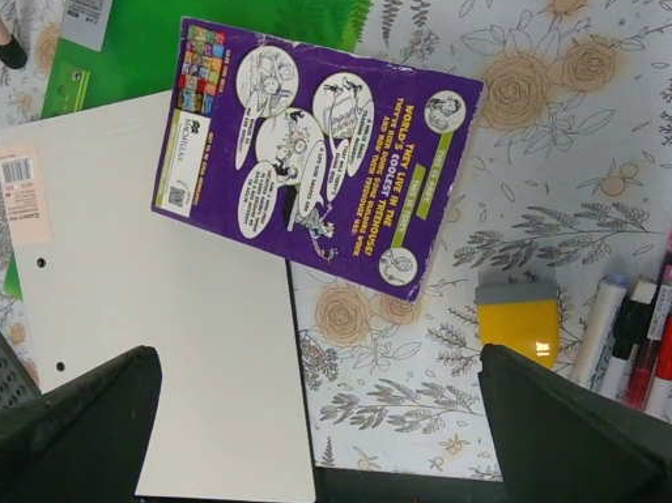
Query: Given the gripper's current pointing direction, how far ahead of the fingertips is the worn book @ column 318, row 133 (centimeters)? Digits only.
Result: 21.4
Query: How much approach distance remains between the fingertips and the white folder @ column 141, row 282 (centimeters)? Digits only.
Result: 19.7
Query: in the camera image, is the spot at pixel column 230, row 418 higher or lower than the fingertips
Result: Lower
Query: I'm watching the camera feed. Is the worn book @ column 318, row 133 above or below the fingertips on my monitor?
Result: Above
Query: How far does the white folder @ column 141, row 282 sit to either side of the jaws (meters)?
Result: 0.136 left
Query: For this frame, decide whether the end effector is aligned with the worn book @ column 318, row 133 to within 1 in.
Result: No
